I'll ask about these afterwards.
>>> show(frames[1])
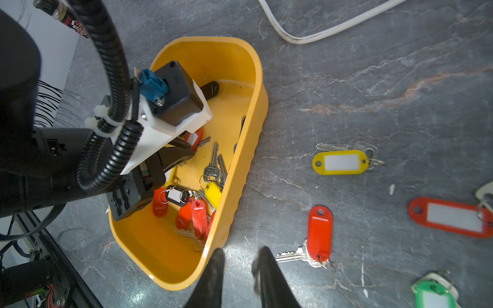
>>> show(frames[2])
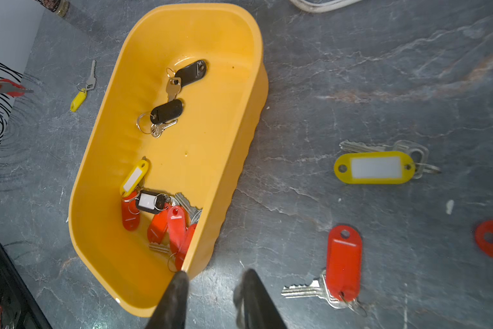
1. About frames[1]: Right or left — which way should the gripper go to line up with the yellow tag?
Right.
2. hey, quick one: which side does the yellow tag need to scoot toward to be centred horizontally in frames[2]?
Right.
